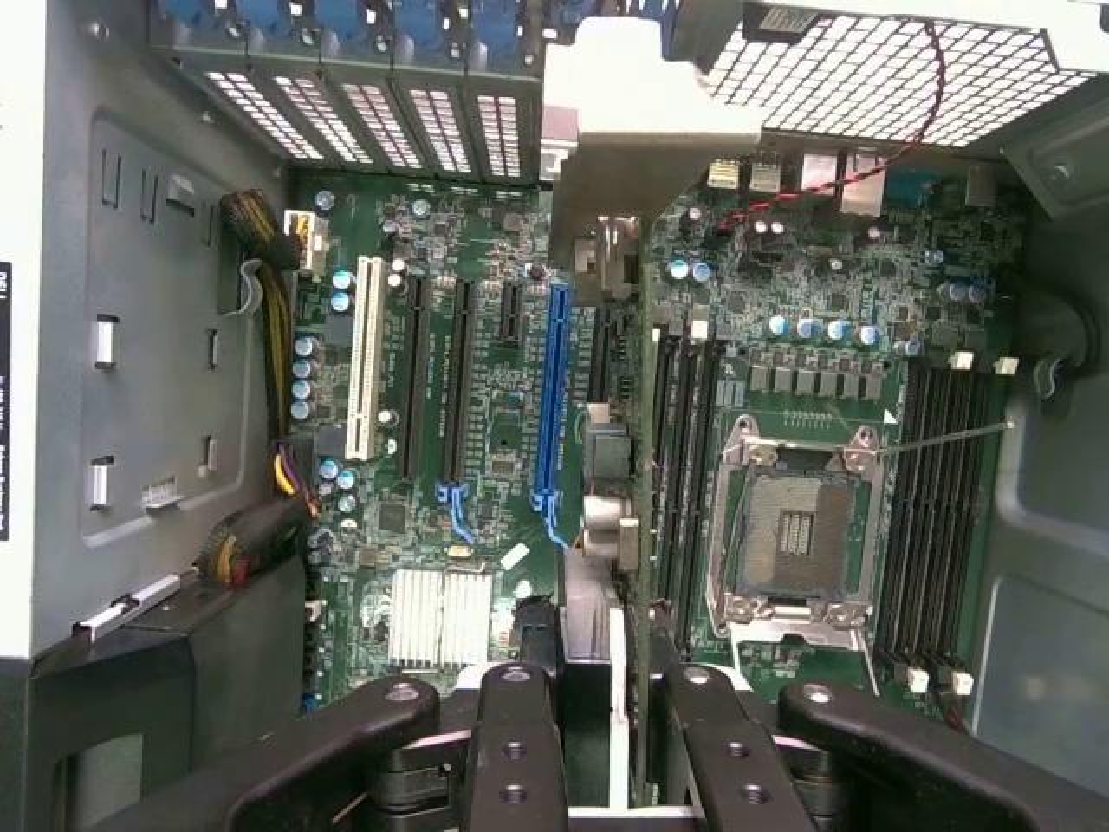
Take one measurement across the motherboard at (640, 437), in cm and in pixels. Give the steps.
Physical size ≈ 31.4 cm
Opposite edges: (295, 435), (995, 441)
Size in pixels = √((995 - 295)² + (441 - 435)²) = 700 px
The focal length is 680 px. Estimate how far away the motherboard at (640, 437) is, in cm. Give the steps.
Distance from the camera = focal length · physical size / size in pixels = 680 · 31.4 / 700 = 30.5 cm
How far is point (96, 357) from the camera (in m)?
0.18
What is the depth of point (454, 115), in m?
0.22
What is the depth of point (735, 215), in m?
0.27
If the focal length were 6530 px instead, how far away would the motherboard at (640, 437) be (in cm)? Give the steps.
Distance from the camera = focal length · physical size / size in pixels = 6530 · 31.4 / 700 = 292.9 cm
